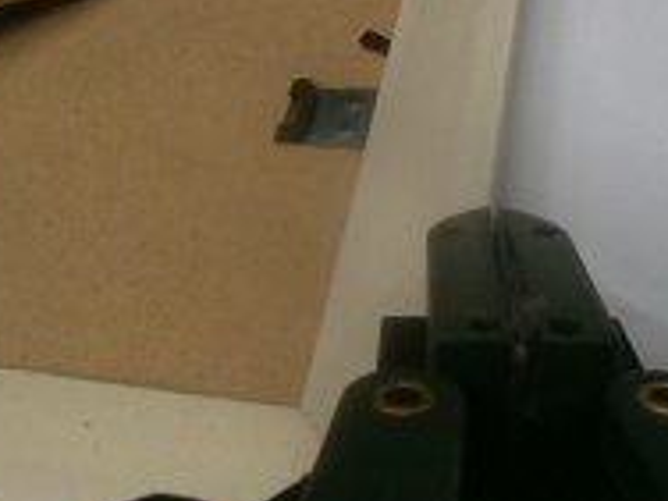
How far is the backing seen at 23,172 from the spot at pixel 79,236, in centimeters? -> 2.8 centimeters
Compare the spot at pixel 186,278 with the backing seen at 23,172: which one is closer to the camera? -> The spot at pixel 186,278
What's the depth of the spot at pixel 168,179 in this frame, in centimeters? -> 15.3 centimeters
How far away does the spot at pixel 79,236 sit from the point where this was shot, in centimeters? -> 14.8 centimeters
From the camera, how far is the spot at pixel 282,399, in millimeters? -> 111 millimeters
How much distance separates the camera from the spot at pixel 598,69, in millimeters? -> 158 millimeters
